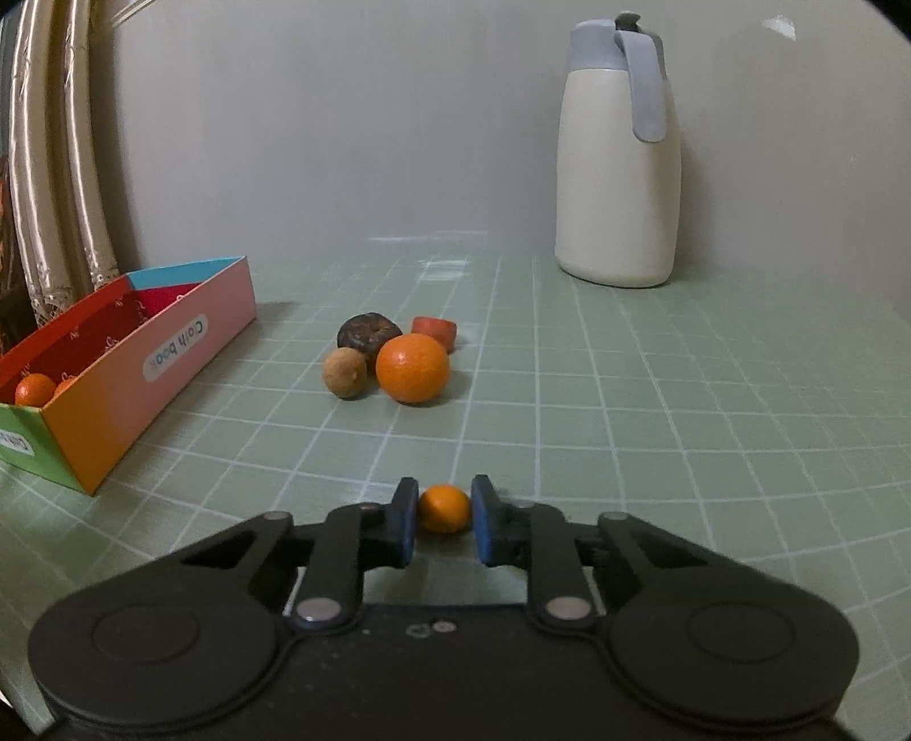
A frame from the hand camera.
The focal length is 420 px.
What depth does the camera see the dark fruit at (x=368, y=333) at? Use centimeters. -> 25.4 centimeters
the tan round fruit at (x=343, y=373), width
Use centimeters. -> 2.6 centimeters
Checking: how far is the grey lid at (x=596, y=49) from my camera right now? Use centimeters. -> 26.9 centimeters
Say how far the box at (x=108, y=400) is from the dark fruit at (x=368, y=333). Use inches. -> 6.5 inches
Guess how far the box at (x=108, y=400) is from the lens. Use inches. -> 7.2 inches
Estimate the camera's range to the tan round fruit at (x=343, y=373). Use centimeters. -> 22.7 centimeters
